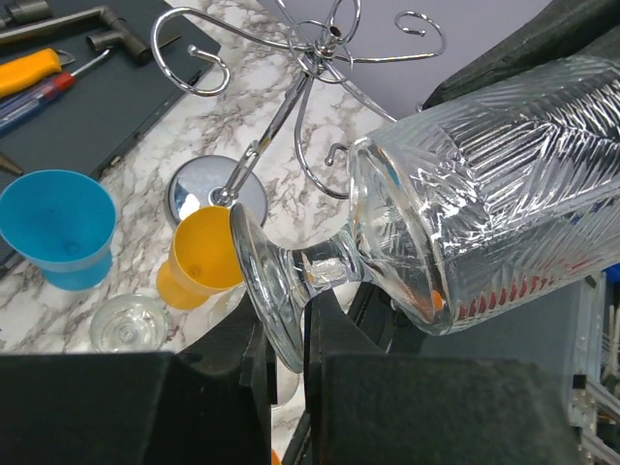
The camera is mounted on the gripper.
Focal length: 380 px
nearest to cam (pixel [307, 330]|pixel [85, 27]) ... pixel [307, 330]
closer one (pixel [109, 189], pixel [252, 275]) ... pixel [252, 275]
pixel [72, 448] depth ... 2.9 cm
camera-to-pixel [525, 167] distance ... 9.2 cm
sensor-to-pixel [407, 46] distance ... 69.7 cm
